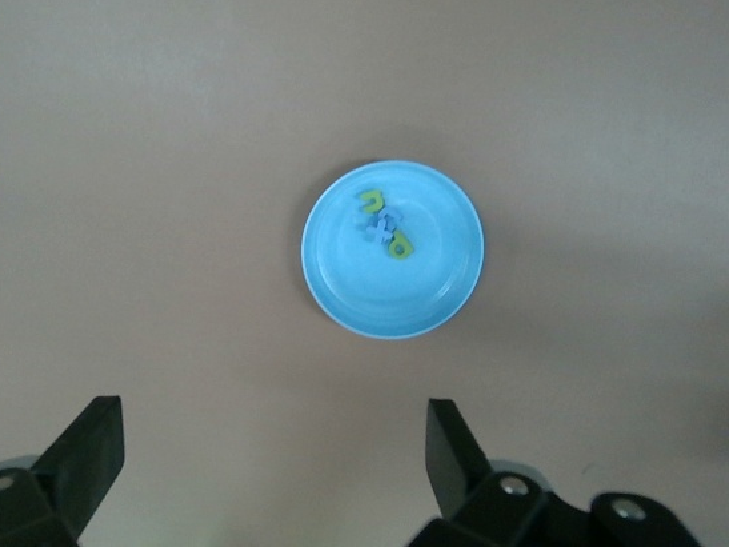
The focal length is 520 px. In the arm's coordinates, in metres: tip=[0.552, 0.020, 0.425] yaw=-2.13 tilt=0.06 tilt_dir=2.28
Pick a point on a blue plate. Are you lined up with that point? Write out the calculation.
Blue plate: at (380, 287)
Where the gripper would land: (304, 234)
Error right in the image ≈ 0.085 m
Error up in the image ≈ -0.067 m
Image right, in the arm's axes = (cos(yaw), sin(yaw)) = (cos(-2.13), sin(-2.13)) = (-0.531, -0.848)
Image up, in the arm's axes = (-sin(yaw), cos(yaw)) = (0.848, -0.531)
Move = error right · image right + error up · image up = 0.085 · (-0.531, -0.848) + (-0.067) · (0.848, -0.531) = (-0.102, -0.037) m
Goal = tip + move = (0.552, 0.020) + (-0.102, -0.037) = (0.450, -0.017) m
Length of the move = √((-0.102)² + (-0.037)²) = 0.109 m
Lined up (within 0.02 m)? 0.109 ≥ 0.02, so no
